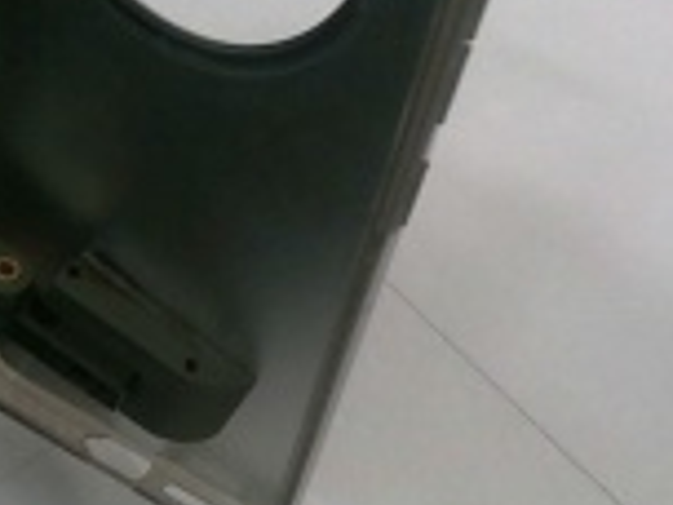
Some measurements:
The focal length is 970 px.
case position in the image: (290, 170)
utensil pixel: Utensil not found.
